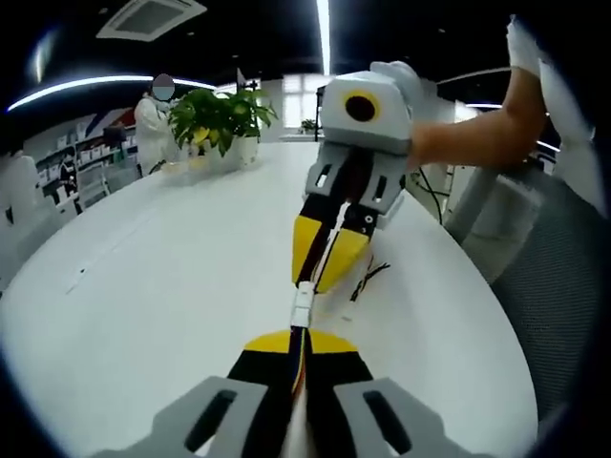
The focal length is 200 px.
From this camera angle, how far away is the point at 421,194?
112.49 inches

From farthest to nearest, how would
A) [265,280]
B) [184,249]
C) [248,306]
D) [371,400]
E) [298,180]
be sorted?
[298,180], [184,249], [265,280], [248,306], [371,400]

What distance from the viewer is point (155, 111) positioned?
93.3cm

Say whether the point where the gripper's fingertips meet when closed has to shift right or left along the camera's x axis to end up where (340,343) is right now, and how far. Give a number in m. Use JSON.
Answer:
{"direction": "right", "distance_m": 0.020}

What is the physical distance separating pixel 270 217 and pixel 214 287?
16.4cm

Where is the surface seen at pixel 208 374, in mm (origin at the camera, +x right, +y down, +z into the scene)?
(-67, 97, 106)

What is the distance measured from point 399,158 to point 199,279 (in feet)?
0.752

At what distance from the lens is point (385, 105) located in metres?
0.115

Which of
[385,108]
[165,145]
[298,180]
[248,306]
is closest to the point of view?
[385,108]

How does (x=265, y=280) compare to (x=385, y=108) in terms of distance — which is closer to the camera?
(x=385, y=108)

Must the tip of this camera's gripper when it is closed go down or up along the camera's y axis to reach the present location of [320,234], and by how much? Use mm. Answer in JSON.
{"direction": "up", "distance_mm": 52}

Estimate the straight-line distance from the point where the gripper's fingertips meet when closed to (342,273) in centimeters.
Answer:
3.9

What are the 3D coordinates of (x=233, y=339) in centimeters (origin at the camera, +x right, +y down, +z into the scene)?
(-5.4, 7.9, 13.5)

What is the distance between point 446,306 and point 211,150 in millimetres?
679

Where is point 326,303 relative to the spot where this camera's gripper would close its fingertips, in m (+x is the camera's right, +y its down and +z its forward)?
(0.023, 0.008, 0.044)

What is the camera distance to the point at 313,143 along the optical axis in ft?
4.861

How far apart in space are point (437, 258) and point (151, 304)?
0.338m

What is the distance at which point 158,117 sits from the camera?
96.1 cm

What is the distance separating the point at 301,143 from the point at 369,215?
5.039 feet

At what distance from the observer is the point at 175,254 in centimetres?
23.0

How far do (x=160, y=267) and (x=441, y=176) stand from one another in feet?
12.941

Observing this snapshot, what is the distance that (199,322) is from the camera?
0.145 metres

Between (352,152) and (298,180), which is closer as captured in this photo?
(352,152)

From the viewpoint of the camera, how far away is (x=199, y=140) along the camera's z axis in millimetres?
477

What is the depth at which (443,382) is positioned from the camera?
0.294 ft

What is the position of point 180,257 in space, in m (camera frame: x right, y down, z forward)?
(-0.158, 0.026, 0.225)

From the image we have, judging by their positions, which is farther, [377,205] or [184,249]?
[184,249]
